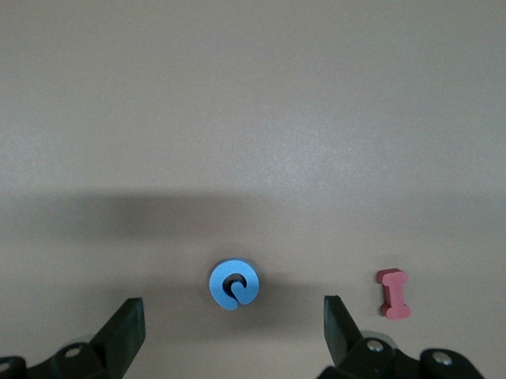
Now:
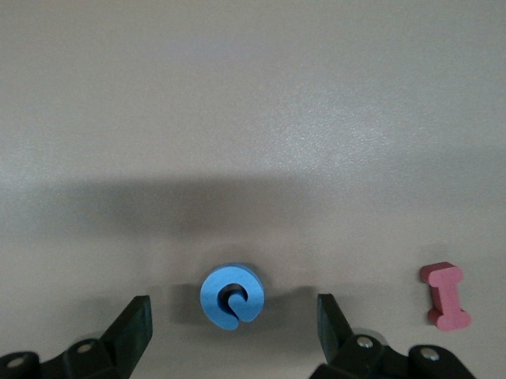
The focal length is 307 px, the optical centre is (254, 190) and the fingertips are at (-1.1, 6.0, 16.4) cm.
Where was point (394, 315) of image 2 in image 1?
[356, 306]
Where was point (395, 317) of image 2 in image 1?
[356, 308]
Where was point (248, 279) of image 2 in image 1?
[248, 271]
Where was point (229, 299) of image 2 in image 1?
[232, 285]
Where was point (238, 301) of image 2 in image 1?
[238, 287]
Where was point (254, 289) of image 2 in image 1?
[251, 278]
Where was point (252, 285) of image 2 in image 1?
[251, 275]
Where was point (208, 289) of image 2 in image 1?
[216, 277]
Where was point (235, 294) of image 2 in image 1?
[236, 282]
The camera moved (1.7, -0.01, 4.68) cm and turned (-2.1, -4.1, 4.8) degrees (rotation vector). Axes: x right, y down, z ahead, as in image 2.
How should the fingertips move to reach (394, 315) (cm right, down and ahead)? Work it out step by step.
Same point in image 1: (356, 306)
Lens distortion: small
Corrected for the turn = (356, 306) rotated by (2.1, 4.1, -4.8) degrees = (389, 286)
Shift in y = 286 - 315 = -29 px
Pixels from centre = 286 - 190 = 96 px
Depth = (focal length * move down - pixels from centre * move ahead) / shift = (307 * (-0.01) - 96 * 4.68) / (-29) = (-3.07 - 449.28) / (-29) = -452.35 / (-29) = 15.6 cm
Right of the camera = (x - centre x) * depth / focal length = (394 - 254) * 15.6 / 307 = 7.1 cm
Down from the camera = (y - centre y) * depth / focal length = (315 - 190) * 15.6 / 307 = 6.4 cm
Offset = (right, down, depth) - fingertips = (7.1, 6.4, 15.6) - (-1.1, 6.0, 16.4) = (8.2, 0.4, -0.8) cm
Between the fingers? no
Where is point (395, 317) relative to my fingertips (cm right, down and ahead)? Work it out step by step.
Same point in image 1: (356, 308)
Lens distortion: small
Corrected for the turn = (356, 308) rotated by (2.1, 4.1, -4.8) degrees = (389, 288)
Shift in y = 288 - 317 = -29 px
Pixels from centre = 288 - 190 = 98 px
Depth = (focal length * move down - pixels from centre * move ahead) / shift = (307 * (-0.01) - 98 * 4.68) / (-29) = (-3.07 - 458.64) / (-29) = -461.71 / (-29) = 15.9 cm
Right of the camera = (x - centre x) * depth / focal length = (395 - 254) * 15.9 / 307 = 7.3 cm
Down from the camera = (y - centre y) * depth / focal length = (317 - 190) * 15.9 / 307 = 6.6 cm
Offset = (right, down, depth) - fingertips = (7.3, 6.6, 15.9) - (-1.1, 6.0, 16.4) = (8.4, 0.6, -0.5) cm
Between the fingers? no
